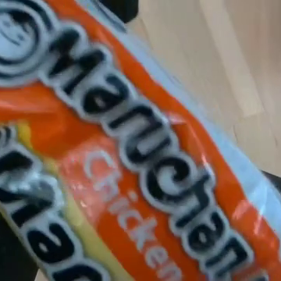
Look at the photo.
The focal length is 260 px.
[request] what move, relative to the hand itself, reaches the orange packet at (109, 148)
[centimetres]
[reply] 1.3 cm to the left, 3.5 cm up and 4.6 cm back in the hand's frame.
